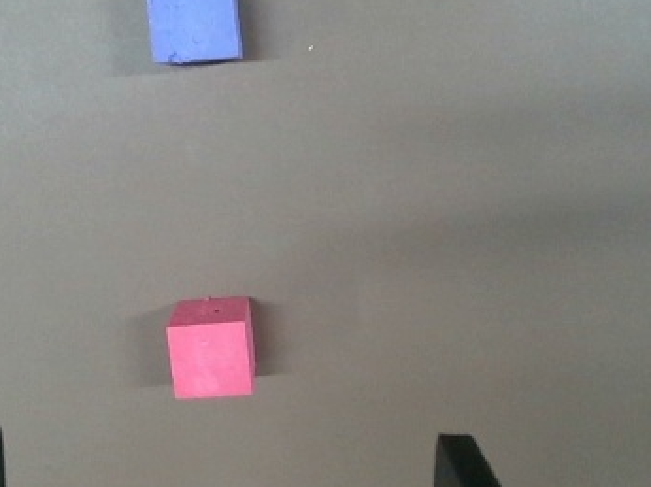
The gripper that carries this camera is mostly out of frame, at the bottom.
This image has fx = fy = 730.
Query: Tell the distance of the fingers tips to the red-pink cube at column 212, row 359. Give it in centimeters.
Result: 39.4 centimeters
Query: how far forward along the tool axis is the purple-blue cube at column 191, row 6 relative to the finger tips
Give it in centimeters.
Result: 36.0 centimeters
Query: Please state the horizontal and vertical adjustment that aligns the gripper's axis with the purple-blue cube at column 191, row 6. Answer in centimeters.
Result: left: 4.2 centimeters; up: 16.5 centimeters
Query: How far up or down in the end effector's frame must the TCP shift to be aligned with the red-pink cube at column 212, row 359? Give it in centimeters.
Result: down: 9.3 centimeters
